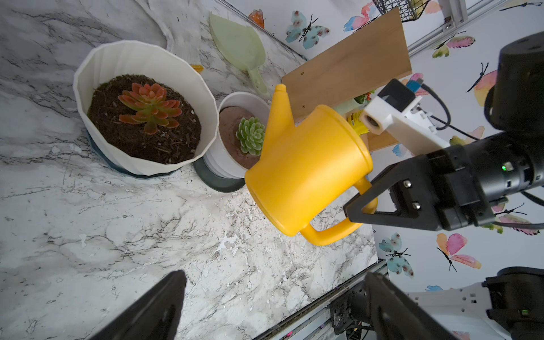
[request] The reddish succulent at pixel (x=148, y=106) is on the left or the right of the end effector?
[reply] left
[request] Point the gripper at the reddish succulent at pixel (x=148, y=106): going by the camera picture, up or down?
[reply] up
[request] Must the jaws be moved left so they line up with the green succulent at pixel (x=249, y=135)?
[reply] yes
